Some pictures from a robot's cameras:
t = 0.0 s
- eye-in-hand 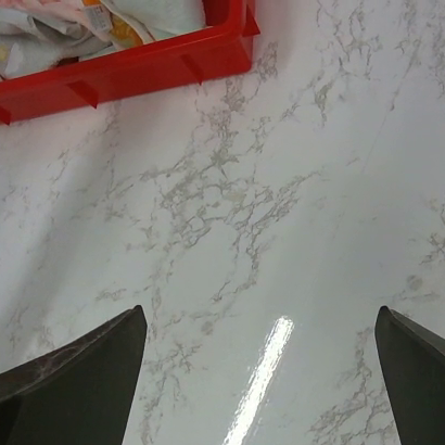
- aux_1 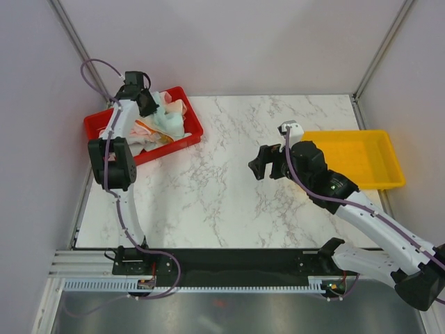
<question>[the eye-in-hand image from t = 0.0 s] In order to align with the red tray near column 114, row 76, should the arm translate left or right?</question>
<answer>left</answer>
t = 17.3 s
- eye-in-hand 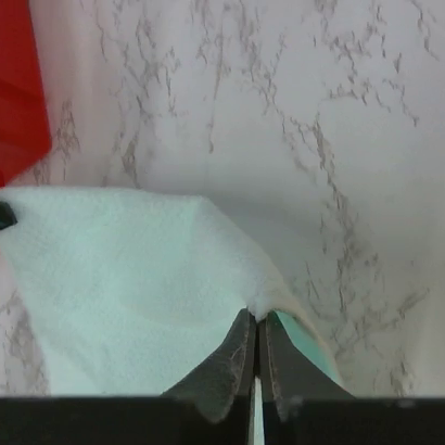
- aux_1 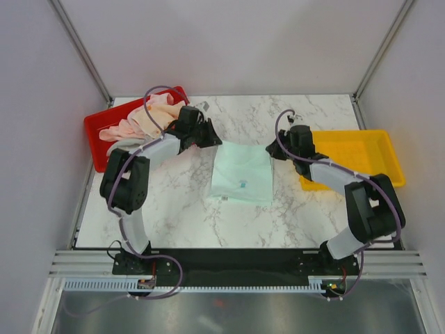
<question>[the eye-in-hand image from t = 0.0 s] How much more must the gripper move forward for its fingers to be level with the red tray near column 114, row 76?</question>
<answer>15.0 in</answer>
